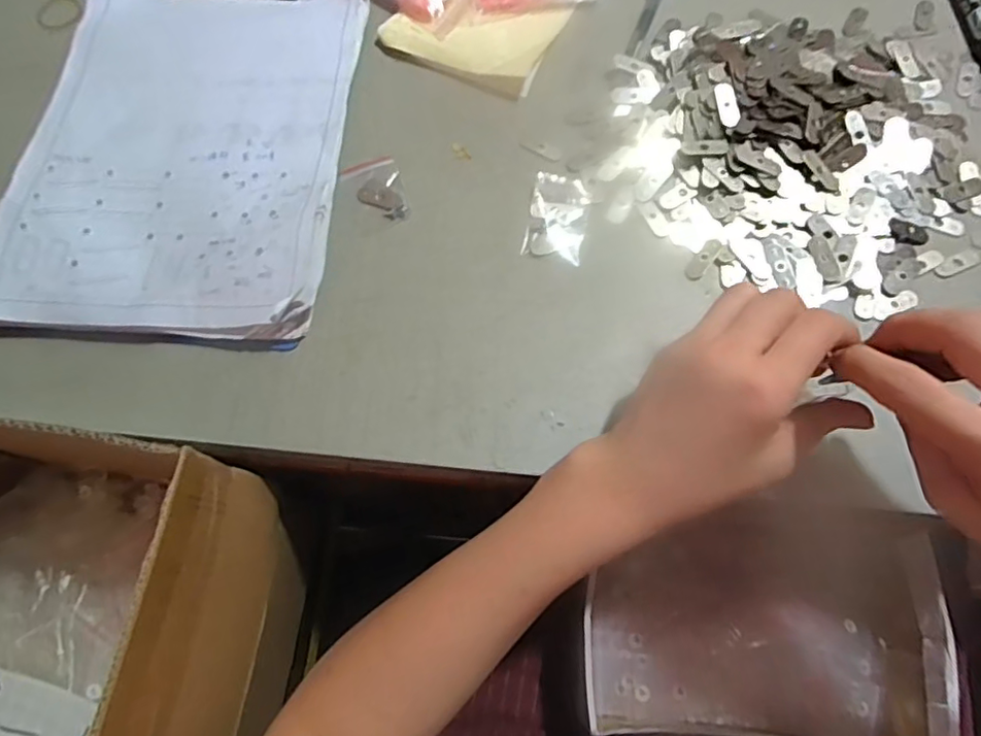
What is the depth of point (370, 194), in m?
0.407
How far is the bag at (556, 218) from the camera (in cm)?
40.0
